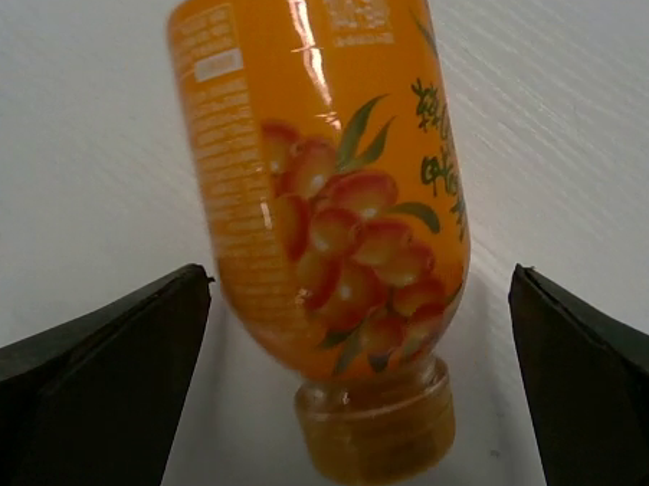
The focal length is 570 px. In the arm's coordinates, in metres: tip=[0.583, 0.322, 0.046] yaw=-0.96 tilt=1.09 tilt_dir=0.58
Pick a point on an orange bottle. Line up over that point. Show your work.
Orange bottle: at (305, 63)
Going straight down, the gripper lands at: (357, 279)
Error right in the image ≈ -0.011 m
Error up in the image ≈ 0.035 m
Image right, in the arm's axes = (cos(yaw), sin(yaw)) = (cos(-0.96), sin(-0.96)) = (0.574, -0.819)
Image up, in the arm's axes = (-sin(yaw), cos(yaw)) = (0.819, 0.574)
Move = error right × image right + error up × image up = -0.011 × (0.574, -0.819) + 0.035 × (0.819, 0.574) = (0.022, 0.029) m
Target = tip + move = (0.583, 0.322) + (0.022, 0.029) = (0.605, 0.351) m
Length of the move = √(0.022² + 0.029²) = 0.036 m
Lined up already (within 0.02 m)? 0.036 ≥ 0.02, so no
